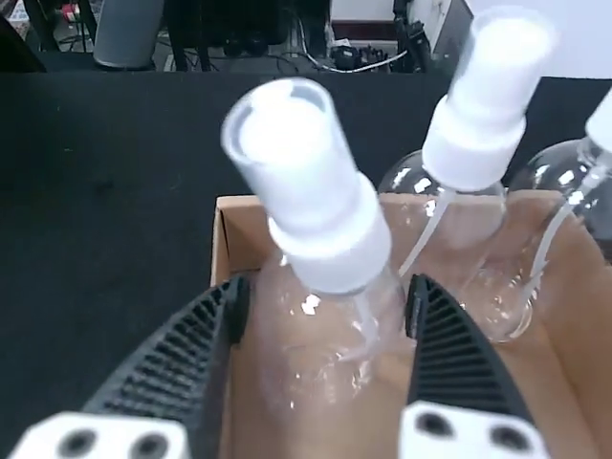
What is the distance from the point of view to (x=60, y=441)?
69 millimetres

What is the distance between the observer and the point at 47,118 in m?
0.28

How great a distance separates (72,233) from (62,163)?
0.05 meters

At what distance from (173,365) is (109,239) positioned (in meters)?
0.16

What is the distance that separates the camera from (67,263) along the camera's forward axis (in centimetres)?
22.2

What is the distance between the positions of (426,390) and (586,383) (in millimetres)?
140

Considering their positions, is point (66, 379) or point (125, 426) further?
point (66, 379)

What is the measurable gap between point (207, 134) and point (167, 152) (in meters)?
0.03

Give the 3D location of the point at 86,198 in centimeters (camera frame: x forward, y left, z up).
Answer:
(24.6, 12.9, 1.8)

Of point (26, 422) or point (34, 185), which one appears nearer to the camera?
point (26, 422)

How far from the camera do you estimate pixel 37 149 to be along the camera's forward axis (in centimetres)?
26.6

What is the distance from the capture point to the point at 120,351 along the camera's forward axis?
7.73 inches

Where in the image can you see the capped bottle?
(306, 211)

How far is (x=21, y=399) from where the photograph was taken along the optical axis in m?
0.18

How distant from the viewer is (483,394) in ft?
0.28

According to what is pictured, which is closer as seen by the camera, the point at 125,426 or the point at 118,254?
the point at 125,426

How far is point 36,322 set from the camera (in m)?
0.20

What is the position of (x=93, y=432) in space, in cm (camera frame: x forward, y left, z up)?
(7.1, 3.6, -3.3)
